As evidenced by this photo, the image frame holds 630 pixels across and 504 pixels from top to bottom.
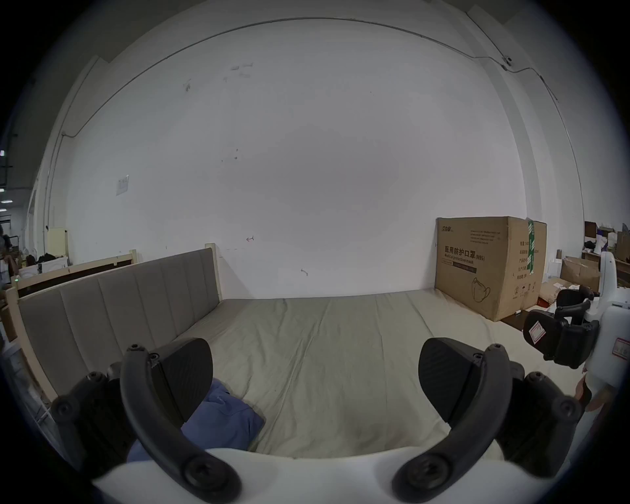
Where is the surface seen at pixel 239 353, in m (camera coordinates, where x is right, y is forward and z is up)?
(-0.272, 0.574, -0.362)

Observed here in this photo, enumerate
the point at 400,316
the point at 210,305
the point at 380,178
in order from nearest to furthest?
the point at 400,316 < the point at 210,305 < the point at 380,178

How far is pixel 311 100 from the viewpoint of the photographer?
1.000 m

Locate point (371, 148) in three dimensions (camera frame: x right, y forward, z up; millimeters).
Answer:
(365, 1046, 675)

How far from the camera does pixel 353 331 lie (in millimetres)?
720

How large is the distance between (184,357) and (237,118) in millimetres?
1454

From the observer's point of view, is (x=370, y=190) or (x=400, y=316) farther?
(x=370, y=190)

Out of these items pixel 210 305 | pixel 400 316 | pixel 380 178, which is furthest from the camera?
pixel 380 178

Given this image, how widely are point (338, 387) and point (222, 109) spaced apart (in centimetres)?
171.2

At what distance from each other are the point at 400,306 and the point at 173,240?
156.1 centimetres

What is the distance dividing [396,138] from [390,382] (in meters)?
1.334

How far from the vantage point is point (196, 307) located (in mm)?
821

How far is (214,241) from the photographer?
1.118 metres

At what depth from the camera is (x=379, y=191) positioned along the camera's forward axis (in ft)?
3.561

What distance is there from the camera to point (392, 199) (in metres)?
1.091

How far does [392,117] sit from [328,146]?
0.537m

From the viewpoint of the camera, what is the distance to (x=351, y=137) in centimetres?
103.8

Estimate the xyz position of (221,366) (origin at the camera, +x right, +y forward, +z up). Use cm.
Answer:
(-30.9, 49.6, -37.5)

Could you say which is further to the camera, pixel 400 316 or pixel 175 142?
pixel 175 142

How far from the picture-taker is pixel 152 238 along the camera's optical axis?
1109 millimetres

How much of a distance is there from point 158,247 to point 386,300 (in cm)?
166.4

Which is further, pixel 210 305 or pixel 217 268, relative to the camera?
pixel 217 268

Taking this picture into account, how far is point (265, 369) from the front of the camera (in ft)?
1.647
